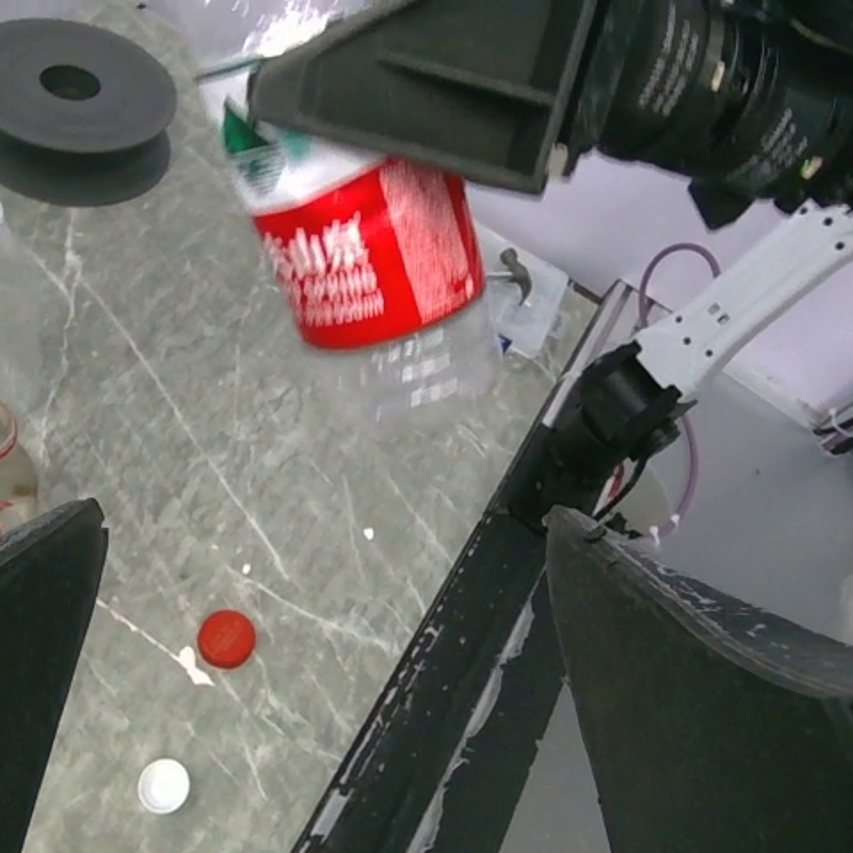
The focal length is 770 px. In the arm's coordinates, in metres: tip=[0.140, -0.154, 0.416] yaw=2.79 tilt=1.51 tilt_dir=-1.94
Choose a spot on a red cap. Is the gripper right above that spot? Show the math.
Red cap: pixel (226, 635)
Where the gripper would land: (156, 829)
Offset right in the picture ≈ 0.029 m
Offset up in the picture ≈ 0.124 m
Picture right, in the arm's axes = (cos(yaw), sin(yaw)) = (cos(2.79), sin(2.79)) = (-0.939, 0.344)
Picture up, in the arm's axes = (-sin(yaw), cos(yaw)) = (-0.344, -0.939)
Move = offset right · picture right + offset up · picture up = 0.029 · (-0.939, 0.344) + 0.124 · (-0.344, -0.939) = (-0.070, -0.106) m
New position = tip + move = (0.140, -0.154) + (-0.070, -0.106) = (0.070, -0.260) m
Length of the move = √((-0.070)² + (-0.106)²) = 0.127 m
Lined up (within 0.02 m)? 0.127 ≥ 0.02, so no
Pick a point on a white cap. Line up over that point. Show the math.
White cap: pixel (164, 777)
Where the gripper would land: (156, 829)
Offset right in the picture ≈ -0.001 m
Offset up in the picture ≈ 0.028 m
Picture right, in the arm's axes = (cos(yaw), sin(yaw)) = (cos(2.79), sin(2.79)) = (-0.939, 0.344)
Picture up, in the arm's axes = (-sin(yaw), cos(yaw)) = (-0.344, -0.939)
Move = offset right · picture right + offset up · picture up = -0.001 · (-0.939, 0.344) + 0.028 · (-0.344, -0.939) = (-0.009, -0.027) m
New position = tip + move = (0.140, -0.154) + (-0.009, -0.027) = (0.131, -0.181) m
Length of the move = √((-0.009)² + (-0.027)²) = 0.028 m
Lined up before the move (within 0.02 m)? 0.028 ≥ 0.02, so no
